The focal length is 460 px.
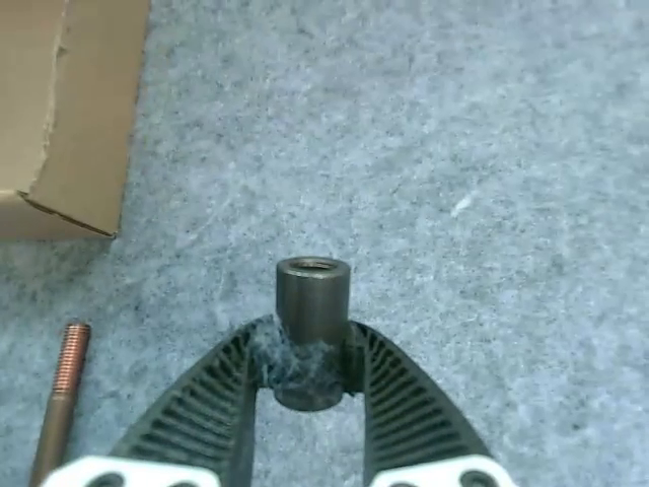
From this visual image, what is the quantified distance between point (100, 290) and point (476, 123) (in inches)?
6.74

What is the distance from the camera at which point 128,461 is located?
0.076 m

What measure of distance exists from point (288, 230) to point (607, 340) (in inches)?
4.83

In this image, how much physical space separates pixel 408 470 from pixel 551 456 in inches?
4.01

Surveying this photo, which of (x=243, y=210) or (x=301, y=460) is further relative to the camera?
(x=243, y=210)

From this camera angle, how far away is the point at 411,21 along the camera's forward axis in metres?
0.201

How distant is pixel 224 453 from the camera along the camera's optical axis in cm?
8.2

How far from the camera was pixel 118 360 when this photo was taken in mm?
186

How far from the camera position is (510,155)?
0.586 ft

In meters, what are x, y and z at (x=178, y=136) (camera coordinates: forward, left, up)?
(0.207, 0.071, 0.049)

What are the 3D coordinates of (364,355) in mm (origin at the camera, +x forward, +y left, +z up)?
(109, -7, -27)

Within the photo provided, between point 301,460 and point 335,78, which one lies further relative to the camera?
point 335,78

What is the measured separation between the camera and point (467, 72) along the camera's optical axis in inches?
7.49

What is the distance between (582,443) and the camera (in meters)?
0.151

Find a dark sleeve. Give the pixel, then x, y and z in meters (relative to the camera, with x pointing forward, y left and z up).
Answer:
(312, 305), at (0.105, 0.005, -0.014)

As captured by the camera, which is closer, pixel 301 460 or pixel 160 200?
pixel 301 460

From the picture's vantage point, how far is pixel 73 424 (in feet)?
0.601

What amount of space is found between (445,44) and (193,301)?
15.1 cm
